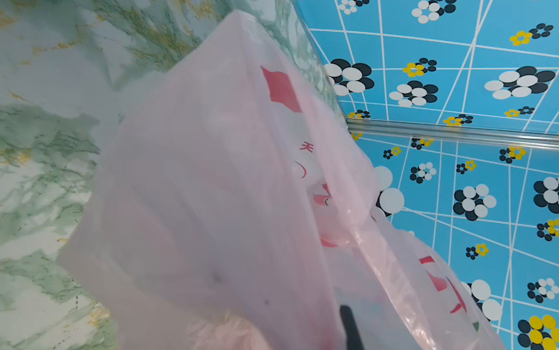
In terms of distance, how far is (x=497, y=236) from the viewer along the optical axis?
737 mm

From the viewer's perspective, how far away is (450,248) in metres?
0.79

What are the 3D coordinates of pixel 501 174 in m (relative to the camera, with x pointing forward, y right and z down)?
(0.771, 0.655, 0.000)

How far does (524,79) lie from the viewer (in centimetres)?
57.6

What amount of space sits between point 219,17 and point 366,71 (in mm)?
459

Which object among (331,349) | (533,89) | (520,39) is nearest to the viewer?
(331,349)

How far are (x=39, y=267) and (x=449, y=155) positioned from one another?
93.1 cm

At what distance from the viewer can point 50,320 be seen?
300 mm

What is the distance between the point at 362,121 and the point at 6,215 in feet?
2.92

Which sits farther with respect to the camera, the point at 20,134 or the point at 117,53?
the point at 117,53

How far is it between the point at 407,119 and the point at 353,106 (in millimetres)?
177

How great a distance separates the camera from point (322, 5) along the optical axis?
1.932 feet

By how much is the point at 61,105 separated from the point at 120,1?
104mm

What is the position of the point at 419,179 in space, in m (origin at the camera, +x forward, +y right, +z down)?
(0.876, 0.447, 0.014)

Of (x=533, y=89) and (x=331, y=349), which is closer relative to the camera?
(x=331, y=349)

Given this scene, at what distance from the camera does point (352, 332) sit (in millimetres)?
80

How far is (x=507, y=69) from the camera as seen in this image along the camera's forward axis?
1.868 ft

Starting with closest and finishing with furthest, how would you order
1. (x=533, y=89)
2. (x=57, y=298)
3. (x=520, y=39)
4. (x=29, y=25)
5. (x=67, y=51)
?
1. (x=29, y=25)
2. (x=67, y=51)
3. (x=57, y=298)
4. (x=520, y=39)
5. (x=533, y=89)

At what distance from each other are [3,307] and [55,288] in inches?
1.23

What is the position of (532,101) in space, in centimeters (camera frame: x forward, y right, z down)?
(63.1, 63.5, -17.0)

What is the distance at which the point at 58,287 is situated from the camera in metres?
0.30

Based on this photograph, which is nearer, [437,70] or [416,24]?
[416,24]

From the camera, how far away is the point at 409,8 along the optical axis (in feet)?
1.72
